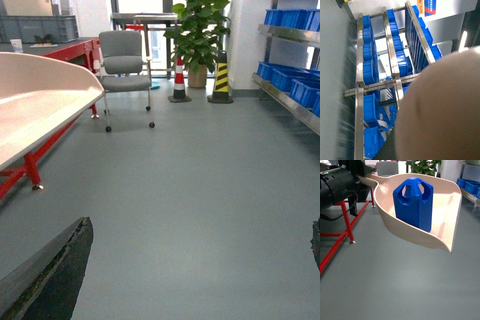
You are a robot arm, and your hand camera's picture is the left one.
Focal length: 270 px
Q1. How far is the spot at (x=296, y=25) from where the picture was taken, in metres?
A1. ~2.279 metres

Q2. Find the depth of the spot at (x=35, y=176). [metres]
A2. ~1.838 metres

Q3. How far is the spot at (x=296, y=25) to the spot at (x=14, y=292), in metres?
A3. ~2.804 metres

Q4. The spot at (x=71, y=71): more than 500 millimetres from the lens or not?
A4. no

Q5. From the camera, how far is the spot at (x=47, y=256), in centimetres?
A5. ~8.0 centimetres

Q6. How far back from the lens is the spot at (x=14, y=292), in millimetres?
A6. ~66 millimetres

